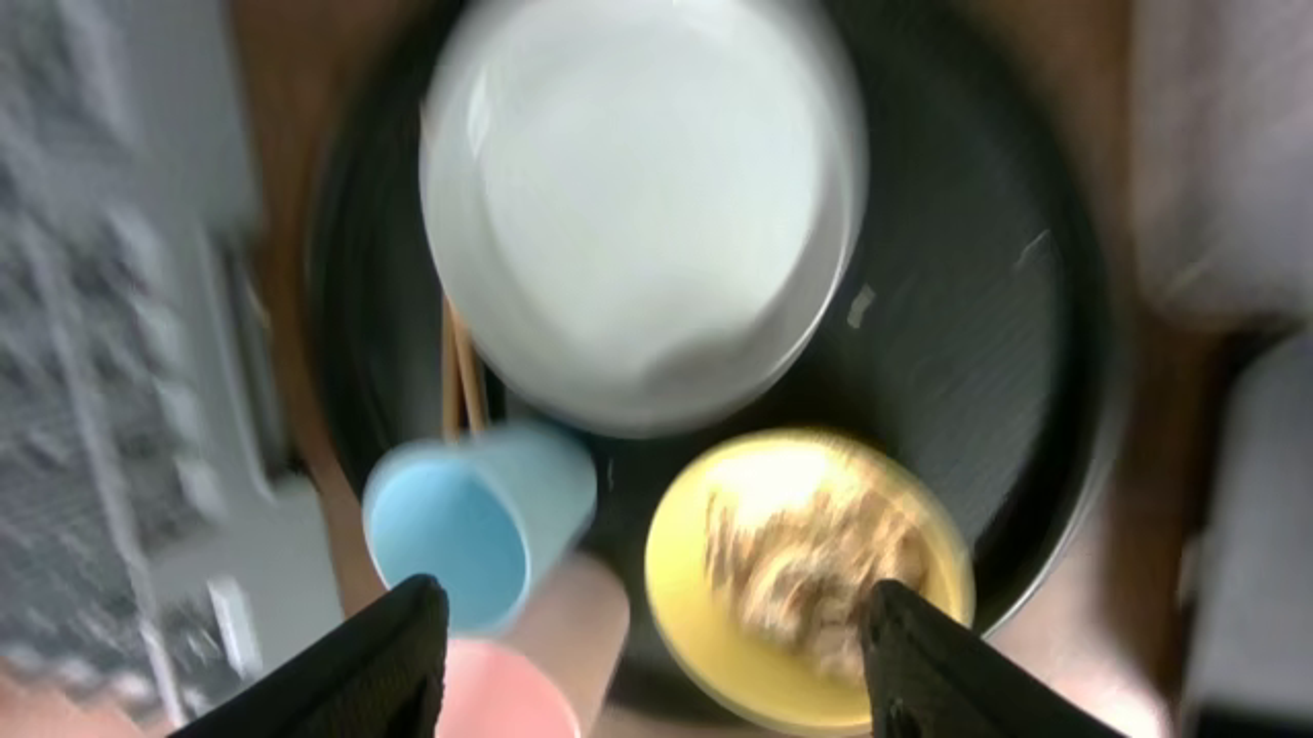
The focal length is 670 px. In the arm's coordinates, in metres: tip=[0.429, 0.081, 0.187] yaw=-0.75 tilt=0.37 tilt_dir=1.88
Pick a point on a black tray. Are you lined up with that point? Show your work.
Black tray: at (959, 365)
Going straight down, the gripper lands at: (804, 345)
Offset right in the image ~ 0.058 m
Offset up in the image ~ -0.003 m
Image right, in the arm's axes = (cos(yaw), sin(yaw)) = (cos(-0.75), sin(-0.75)) = (0.732, -0.682)
Image up, in the arm's axes = (-sin(yaw), cos(yaw)) = (0.682, 0.732)
Move = offset right * image right + offset up * image up = 0.058 * (0.732, -0.682) + (-0.003) * (0.682, 0.732) = (0.040, -0.042) m
Goal = tip + move = (0.429, 0.081) + (0.040, -0.042) = (0.469, 0.039) m
Length of the move = sqrt(0.040**2 + (-0.042)**2) = 0.058 m
Lined up (within 0.02 m)? 0.058 >= 0.02, so no
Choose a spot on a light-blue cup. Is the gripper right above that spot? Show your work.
Light-blue cup: at (522, 470)
Going straight down, the gripper lands at: (804, 345)
Offset right in the image ~ -0.104 m
Offset up in the image ~ -0.050 m
Image right, in the arm's axes = (cos(yaw), sin(yaw)) = (cos(-0.75), sin(-0.75)) = (0.732, -0.682)
Image up, in the arm's axes = (-sin(yaw), cos(yaw)) = (0.682, 0.732)
Move = offset right * image right + offset up * image up = -0.104 * (0.732, -0.682) + (-0.050) * (0.682, 0.732) = (-0.110, 0.034) m
Goal = tip + move = (0.429, 0.081) + (-0.110, 0.034) = (0.319, 0.115) m
Length of the move = sqrt((-0.110)**2 + 0.034**2) = 0.115 m
Lined up (within 0.02 m)? 0.115 >= 0.02, so no
